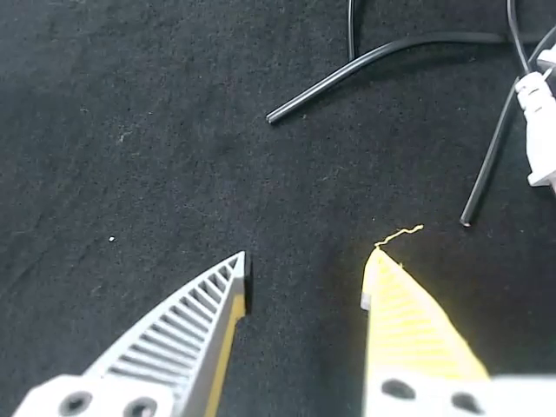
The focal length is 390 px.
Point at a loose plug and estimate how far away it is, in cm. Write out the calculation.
Position in the image: (538, 142)
Edge pixels: (532, 73), (548, 185)
Apparent span = √((548 − 532)² + (185 − 73)²) = 113 px
Real span ≈ 4.1 cm
Depth = focal length × real span / apparent span = 390 × 4.1 / 113 = 14.2 cm
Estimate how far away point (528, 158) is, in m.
0.146
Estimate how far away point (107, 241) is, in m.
0.177
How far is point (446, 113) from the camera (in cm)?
15.7
